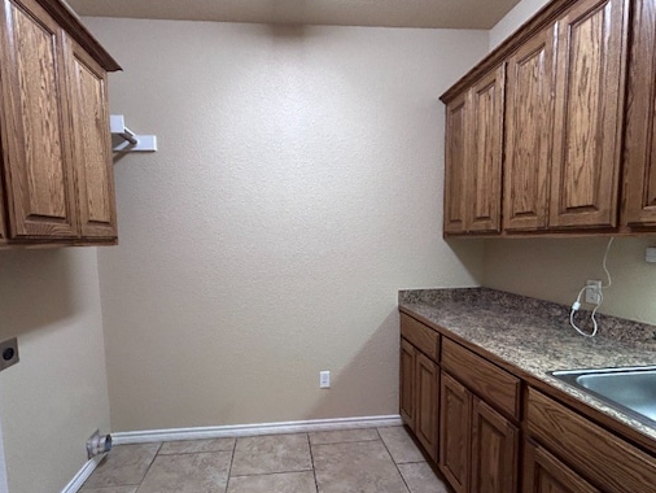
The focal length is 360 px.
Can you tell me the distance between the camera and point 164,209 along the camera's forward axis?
2.32 meters

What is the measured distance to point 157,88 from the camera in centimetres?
231

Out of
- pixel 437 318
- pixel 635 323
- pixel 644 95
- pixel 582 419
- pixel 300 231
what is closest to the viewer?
pixel 582 419

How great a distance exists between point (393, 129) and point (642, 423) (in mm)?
2101

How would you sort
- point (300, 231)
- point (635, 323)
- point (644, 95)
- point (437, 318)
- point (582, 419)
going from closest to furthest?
point (582, 419) < point (644, 95) < point (635, 323) < point (437, 318) < point (300, 231)

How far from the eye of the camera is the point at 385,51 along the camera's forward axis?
256cm

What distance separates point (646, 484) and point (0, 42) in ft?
7.09

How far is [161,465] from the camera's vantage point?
2.06 meters

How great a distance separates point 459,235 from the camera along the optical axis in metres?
2.43

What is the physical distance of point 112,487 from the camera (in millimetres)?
1863

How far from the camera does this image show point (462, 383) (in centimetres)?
173

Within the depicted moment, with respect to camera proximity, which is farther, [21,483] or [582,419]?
[21,483]

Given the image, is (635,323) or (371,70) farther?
(371,70)

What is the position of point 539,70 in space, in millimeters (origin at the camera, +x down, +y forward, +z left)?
(-765, 1704, -925)

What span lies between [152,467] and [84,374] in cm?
70

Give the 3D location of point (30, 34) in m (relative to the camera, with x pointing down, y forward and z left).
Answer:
(-0.75, 1.26, 1.06)

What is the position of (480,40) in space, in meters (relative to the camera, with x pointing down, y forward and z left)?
(-1.41, 2.68, -1.04)

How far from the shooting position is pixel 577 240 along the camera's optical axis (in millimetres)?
1951

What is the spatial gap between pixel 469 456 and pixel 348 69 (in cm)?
239

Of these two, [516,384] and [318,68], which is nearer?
[516,384]

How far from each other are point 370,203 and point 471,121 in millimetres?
774

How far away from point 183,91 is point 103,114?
679 mm

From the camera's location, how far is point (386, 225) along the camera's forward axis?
258 centimetres
